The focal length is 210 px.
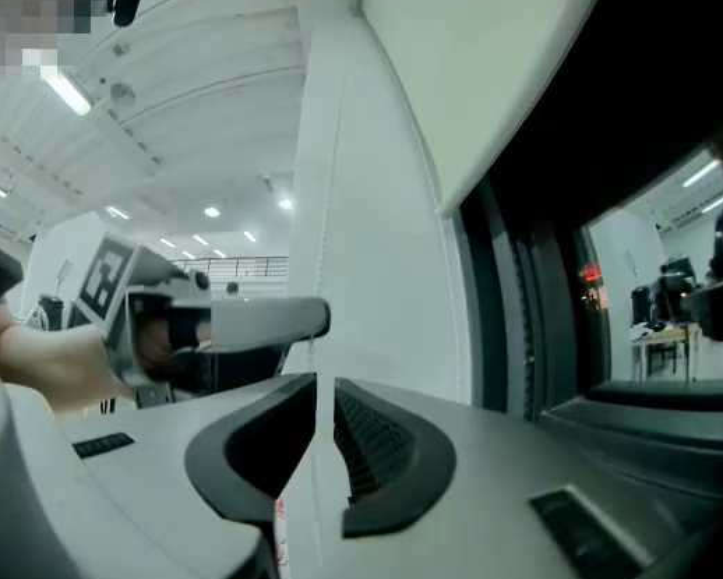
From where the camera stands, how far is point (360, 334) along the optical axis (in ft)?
0.85

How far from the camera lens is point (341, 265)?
274mm

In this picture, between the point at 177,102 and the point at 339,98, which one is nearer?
the point at 339,98

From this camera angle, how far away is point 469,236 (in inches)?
10.52

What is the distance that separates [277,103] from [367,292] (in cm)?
178.1

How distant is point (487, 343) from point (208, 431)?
280mm

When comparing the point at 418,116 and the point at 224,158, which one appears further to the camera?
the point at 224,158

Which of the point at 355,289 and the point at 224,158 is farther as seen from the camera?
the point at 224,158

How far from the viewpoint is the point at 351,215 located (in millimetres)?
288

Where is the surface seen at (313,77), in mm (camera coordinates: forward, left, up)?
(358, 97, 515)

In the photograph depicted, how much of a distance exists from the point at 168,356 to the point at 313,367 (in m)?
0.17

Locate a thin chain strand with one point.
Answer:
(311, 352)

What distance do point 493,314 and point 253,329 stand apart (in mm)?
265

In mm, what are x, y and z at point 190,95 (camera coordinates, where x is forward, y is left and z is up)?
(854, 1208, 1437)

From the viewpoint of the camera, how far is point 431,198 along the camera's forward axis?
0.30m

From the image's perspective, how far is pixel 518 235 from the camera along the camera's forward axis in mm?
225

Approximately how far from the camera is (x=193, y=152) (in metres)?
1.38

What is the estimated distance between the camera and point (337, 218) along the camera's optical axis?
286 millimetres
